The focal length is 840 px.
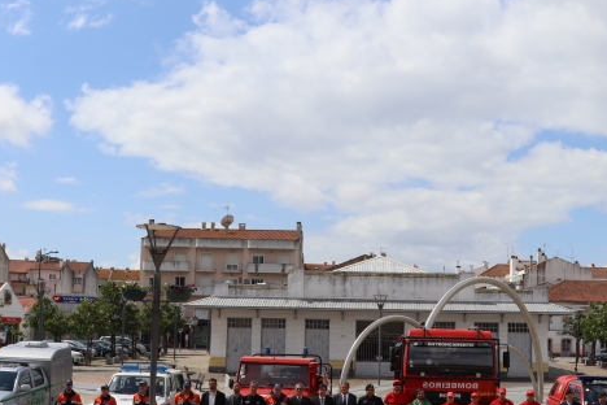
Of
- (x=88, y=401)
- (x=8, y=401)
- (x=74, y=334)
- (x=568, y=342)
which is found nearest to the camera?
(x=8, y=401)

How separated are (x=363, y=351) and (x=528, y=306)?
992 cm

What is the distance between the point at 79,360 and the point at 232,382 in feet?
137

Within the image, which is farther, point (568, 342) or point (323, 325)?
point (568, 342)

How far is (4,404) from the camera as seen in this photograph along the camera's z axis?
19.2m

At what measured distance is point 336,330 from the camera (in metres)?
48.9

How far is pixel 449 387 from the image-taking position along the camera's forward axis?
1816cm

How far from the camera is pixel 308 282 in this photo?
51.0 meters

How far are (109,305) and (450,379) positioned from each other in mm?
48294

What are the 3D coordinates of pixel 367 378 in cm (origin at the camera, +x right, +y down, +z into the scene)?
(364, 999, 4704)

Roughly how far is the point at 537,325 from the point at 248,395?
113 feet

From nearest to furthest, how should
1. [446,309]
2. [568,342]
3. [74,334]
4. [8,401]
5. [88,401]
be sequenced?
[8,401] → [88,401] → [446,309] → [74,334] → [568,342]

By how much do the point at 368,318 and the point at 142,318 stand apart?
29.4 meters

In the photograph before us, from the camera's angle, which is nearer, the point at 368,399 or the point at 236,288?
the point at 368,399

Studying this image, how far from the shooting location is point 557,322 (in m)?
76.3

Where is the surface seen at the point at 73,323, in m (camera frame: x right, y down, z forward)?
(-15.56, 8.30, 58.36)

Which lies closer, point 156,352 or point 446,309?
point 156,352

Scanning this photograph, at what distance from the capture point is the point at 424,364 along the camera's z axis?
729 inches

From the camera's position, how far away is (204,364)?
2232 inches

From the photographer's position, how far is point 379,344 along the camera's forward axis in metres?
43.6

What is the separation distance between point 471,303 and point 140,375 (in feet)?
102

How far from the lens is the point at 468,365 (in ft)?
60.1

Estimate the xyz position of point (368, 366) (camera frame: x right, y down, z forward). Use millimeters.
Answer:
(3798, 9529, 48078)
